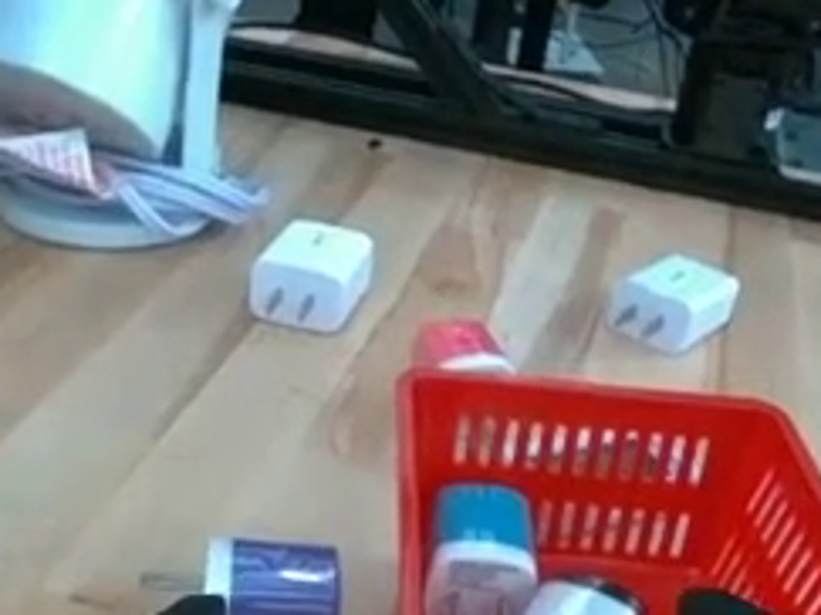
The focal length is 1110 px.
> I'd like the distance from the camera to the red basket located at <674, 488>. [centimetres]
33.0cm
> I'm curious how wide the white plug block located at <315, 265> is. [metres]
0.046m
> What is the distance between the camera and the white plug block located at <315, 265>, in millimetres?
438mm
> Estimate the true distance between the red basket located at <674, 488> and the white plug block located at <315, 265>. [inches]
7.0in
